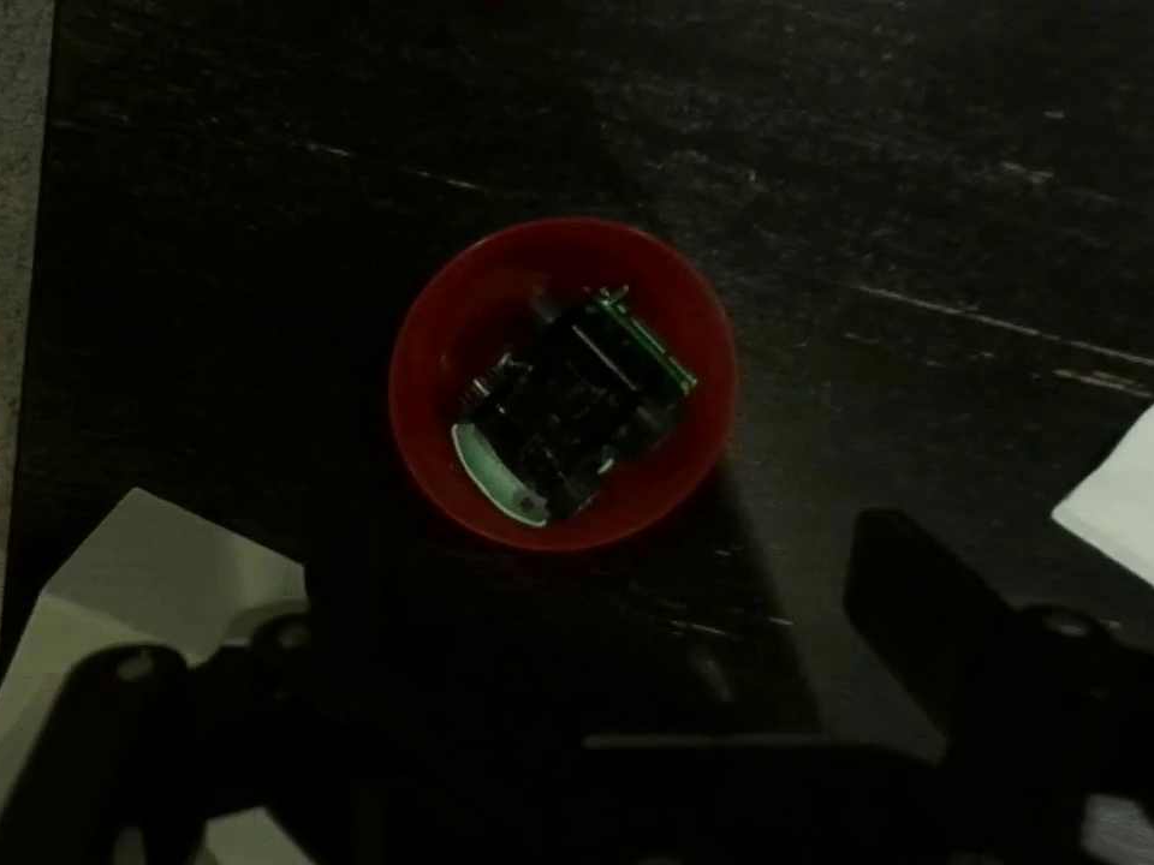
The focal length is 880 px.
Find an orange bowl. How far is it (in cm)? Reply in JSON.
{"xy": [434, 347], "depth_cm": 33.1}
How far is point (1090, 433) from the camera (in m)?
0.351
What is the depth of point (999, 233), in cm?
32.6
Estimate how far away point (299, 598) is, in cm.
36.1
